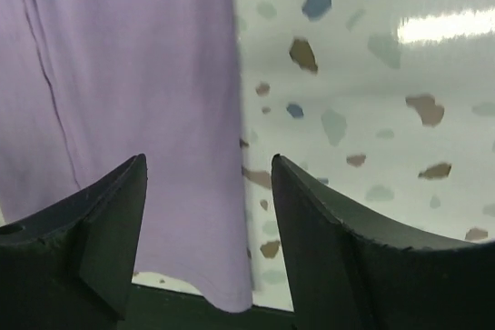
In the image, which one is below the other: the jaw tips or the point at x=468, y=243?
The point at x=468, y=243
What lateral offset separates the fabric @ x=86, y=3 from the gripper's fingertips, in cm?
Left: 7.1 cm
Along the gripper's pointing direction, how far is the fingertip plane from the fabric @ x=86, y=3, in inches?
3.9 in
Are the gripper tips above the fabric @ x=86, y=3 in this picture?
No
